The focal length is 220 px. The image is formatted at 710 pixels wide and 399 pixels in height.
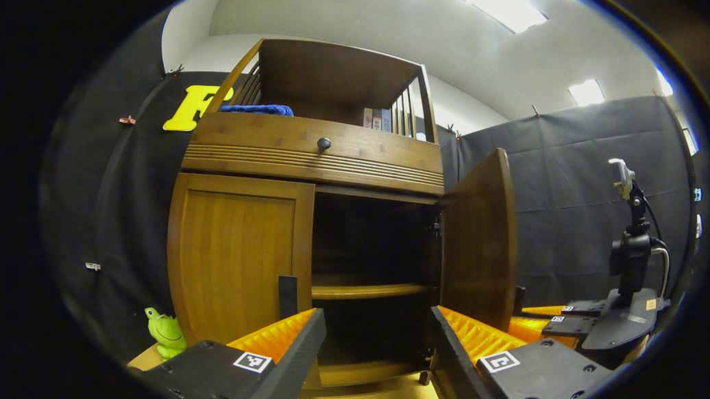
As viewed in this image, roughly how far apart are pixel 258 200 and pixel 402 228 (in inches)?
16.72

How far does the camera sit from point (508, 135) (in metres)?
1.041

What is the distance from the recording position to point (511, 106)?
6.748 feet

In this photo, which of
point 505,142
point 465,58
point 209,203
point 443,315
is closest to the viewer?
point 443,315

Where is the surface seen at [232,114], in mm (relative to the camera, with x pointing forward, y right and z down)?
(380, -263, -204)

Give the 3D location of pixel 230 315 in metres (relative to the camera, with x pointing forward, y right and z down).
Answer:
(0.294, -0.231, 0.229)

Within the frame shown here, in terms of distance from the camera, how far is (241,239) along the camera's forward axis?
0.335m

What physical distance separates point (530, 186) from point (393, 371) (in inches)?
43.93

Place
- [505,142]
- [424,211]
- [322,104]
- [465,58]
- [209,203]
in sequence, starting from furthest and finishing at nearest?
[465,58], [505,142], [322,104], [424,211], [209,203]

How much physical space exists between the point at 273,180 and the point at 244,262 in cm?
17.0

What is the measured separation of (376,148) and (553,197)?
0.959 metres

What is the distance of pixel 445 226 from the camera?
16.46 inches

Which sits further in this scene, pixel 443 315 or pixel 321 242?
pixel 321 242

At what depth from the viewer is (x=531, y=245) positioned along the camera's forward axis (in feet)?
2.615

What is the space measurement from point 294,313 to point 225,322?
146 mm

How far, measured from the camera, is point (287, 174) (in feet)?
1.237

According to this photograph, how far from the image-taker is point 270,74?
699 mm

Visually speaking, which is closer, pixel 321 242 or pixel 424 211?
pixel 424 211

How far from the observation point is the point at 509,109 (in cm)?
212.4

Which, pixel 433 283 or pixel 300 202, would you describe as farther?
pixel 433 283

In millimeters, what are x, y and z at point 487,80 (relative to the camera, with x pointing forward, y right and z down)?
(1771, 1424, -1542)

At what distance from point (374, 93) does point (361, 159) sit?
57.3 cm

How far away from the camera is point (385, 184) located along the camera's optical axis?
42.2cm
